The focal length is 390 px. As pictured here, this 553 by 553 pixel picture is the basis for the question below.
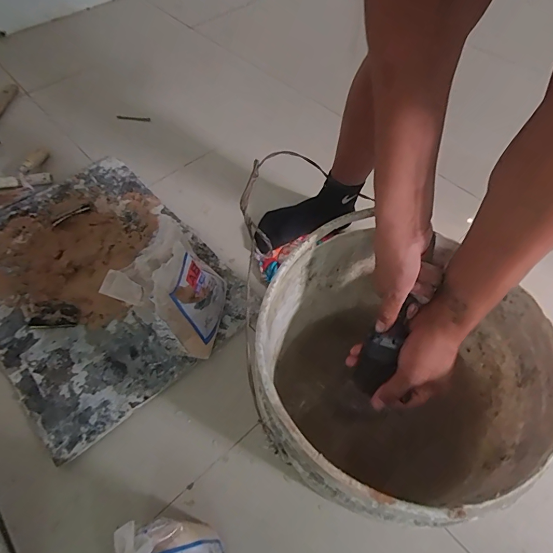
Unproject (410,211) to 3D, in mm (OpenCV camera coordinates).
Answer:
(127, -61, 366)

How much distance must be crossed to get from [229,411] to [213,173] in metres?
0.605

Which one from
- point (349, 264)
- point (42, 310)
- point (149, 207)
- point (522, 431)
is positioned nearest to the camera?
point (522, 431)

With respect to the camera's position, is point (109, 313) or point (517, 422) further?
point (109, 313)

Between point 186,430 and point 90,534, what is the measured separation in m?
0.183

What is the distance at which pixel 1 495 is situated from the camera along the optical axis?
57.9cm

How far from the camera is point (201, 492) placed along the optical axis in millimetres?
583

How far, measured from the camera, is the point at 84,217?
0.864 metres

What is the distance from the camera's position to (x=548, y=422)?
35.5 cm

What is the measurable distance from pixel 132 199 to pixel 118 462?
574 millimetres

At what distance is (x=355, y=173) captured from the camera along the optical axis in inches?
28.66

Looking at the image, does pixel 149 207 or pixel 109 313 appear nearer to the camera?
pixel 109 313

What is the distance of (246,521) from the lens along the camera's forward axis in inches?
22.29

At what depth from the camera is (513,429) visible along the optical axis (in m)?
0.411

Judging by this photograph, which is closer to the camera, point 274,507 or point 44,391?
point 274,507

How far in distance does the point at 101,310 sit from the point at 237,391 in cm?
31.1

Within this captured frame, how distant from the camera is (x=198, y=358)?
2.213ft

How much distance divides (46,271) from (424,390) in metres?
0.720

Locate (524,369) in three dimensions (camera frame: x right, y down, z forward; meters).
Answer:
(0.270, 0.101, 0.421)

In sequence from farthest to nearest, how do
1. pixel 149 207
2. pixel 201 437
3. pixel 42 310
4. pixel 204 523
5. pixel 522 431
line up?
pixel 149 207, pixel 42 310, pixel 201 437, pixel 204 523, pixel 522 431

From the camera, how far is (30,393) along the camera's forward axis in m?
0.656

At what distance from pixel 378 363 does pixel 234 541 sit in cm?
33.2

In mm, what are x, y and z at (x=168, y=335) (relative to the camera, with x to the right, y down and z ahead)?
(-173, 95, 622)
